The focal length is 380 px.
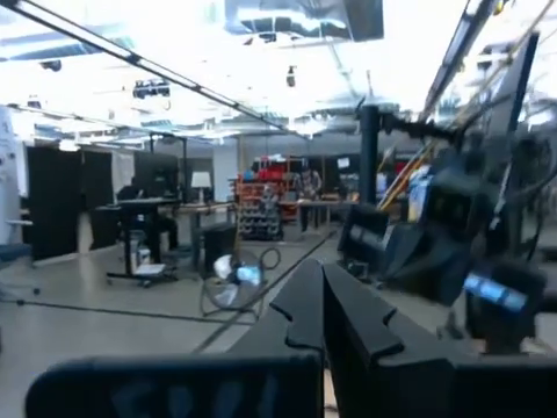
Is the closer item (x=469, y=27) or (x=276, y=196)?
(x=469, y=27)

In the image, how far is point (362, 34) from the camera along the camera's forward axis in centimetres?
396.0

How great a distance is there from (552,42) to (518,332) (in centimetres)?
496.5

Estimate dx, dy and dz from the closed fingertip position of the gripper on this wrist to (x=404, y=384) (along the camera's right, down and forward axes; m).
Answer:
(0.003, 0.004, -0.059)

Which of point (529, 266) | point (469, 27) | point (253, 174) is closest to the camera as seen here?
point (529, 266)

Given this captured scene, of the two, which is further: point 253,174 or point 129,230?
point 253,174

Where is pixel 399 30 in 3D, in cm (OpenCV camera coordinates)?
(123.5, -181.2, 377.4)

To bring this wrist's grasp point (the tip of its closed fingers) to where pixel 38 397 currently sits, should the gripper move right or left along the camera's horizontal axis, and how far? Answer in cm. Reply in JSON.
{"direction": "left", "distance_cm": 3.7}

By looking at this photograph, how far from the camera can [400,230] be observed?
0.357 metres

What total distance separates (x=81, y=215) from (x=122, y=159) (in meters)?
0.942

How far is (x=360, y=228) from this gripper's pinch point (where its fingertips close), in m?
0.301

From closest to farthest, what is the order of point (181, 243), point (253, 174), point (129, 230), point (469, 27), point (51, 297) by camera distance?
point (469, 27) < point (51, 297) < point (129, 230) < point (181, 243) < point (253, 174)

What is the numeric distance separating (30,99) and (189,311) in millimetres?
3657

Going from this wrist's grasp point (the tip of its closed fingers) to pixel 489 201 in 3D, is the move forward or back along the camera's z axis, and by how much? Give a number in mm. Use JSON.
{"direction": "forward", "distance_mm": 223}

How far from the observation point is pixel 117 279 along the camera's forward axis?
13.948 ft

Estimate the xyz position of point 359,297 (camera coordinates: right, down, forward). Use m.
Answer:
(0.017, 0.019, 0.080)

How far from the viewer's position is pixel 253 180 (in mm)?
5375

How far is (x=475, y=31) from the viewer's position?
2877 millimetres

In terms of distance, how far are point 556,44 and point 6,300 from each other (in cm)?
623.1

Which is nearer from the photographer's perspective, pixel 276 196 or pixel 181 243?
pixel 181 243

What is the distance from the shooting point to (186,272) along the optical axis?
14.095 feet

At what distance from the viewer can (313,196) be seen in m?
5.396

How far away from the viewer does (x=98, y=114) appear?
5.168 m

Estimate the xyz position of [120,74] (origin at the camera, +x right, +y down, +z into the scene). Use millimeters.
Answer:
(-2122, -1798, 5098)

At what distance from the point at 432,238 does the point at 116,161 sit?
18.018 ft

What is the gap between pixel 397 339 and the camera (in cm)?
6.3
